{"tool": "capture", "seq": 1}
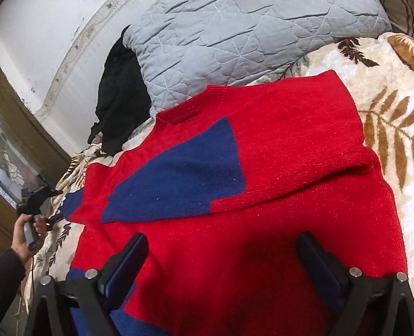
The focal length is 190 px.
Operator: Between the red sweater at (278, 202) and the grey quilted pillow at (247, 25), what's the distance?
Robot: roughly 0.286 meters
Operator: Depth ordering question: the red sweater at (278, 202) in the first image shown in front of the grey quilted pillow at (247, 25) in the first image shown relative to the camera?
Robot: yes
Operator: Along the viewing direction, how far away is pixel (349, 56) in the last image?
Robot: roughly 0.172 meters
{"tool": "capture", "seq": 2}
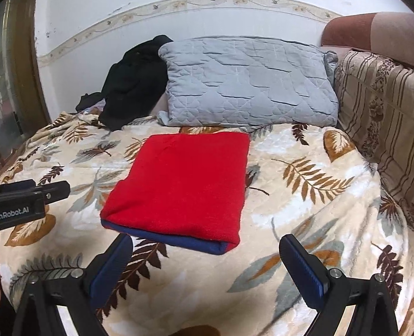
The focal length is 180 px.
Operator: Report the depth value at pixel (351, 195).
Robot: roughly 0.246 meters
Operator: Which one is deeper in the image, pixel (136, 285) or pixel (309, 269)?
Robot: pixel (136, 285)
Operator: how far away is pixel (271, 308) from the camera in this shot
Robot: roughly 0.137 meters
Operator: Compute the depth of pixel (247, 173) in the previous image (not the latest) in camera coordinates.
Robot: roughly 0.147 meters
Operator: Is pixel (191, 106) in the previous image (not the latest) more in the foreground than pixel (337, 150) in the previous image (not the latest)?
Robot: no
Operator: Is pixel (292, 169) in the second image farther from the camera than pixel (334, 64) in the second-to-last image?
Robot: yes
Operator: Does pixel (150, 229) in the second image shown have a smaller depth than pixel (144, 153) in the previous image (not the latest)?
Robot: yes
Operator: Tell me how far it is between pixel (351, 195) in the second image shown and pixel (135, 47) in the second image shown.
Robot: roughly 0.986 meters
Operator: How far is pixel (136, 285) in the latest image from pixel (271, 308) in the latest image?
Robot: roughly 0.154 meters
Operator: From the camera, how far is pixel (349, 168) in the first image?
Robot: roughly 0.097 meters
